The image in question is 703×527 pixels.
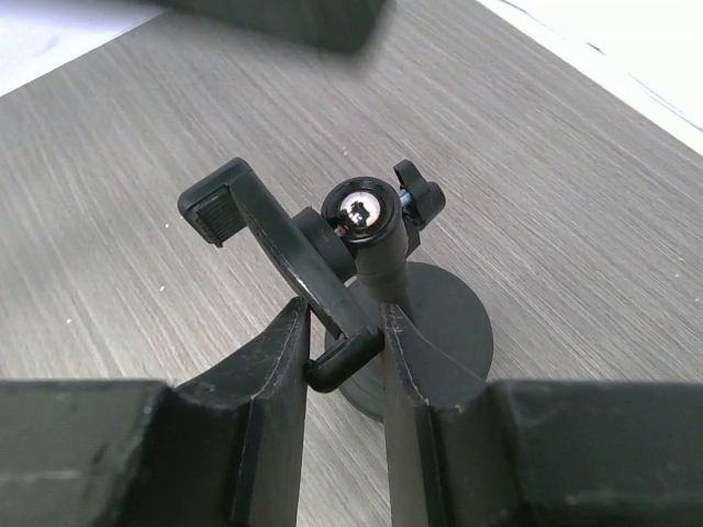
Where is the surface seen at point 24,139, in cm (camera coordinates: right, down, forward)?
(-30.8, -11.5, 39.9)

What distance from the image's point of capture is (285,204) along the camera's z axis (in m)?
0.355

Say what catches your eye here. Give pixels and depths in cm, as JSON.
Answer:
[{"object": "clamp bar", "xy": [275, 247], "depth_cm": 12.3}]

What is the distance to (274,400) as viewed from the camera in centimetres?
7.5

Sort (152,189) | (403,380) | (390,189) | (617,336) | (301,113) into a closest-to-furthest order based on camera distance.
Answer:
(403,380) < (390,189) < (617,336) < (152,189) < (301,113)

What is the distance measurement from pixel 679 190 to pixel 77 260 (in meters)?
0.486

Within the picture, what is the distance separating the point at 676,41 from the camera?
14.76 inches

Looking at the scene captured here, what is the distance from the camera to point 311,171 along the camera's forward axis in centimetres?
36.7

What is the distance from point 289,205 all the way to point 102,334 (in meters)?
0.171

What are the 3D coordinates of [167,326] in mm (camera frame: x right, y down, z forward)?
(-137, 47, 317)

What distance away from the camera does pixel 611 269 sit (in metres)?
0.316

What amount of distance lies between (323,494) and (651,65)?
1.517ft

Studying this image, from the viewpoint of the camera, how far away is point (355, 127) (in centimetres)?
38.4

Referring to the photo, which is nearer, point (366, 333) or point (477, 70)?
point (366, 333)

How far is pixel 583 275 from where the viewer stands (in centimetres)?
31.6

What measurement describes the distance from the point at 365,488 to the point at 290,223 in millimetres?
209

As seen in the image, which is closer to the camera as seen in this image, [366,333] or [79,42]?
[366,333]

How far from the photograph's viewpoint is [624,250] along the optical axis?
0.321m
